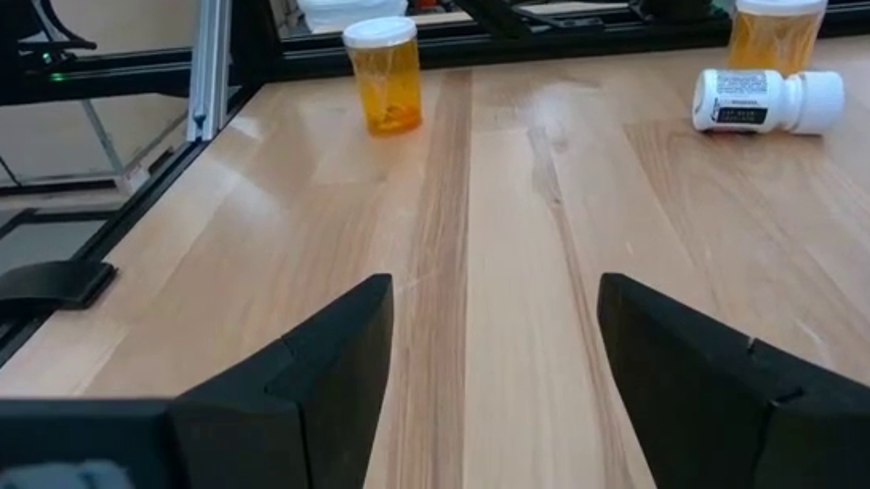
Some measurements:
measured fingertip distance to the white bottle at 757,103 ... 241 millimeters
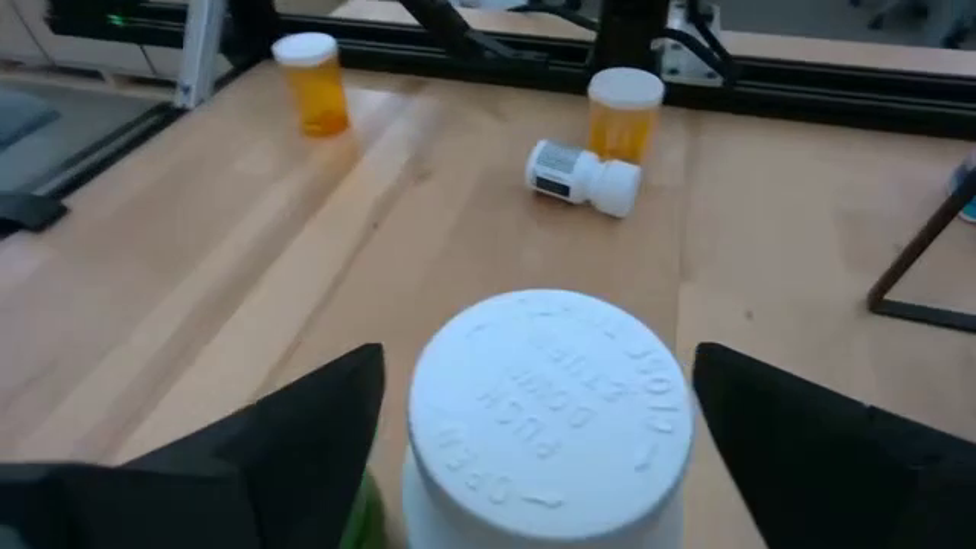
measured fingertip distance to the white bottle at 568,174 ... 220 millimeters
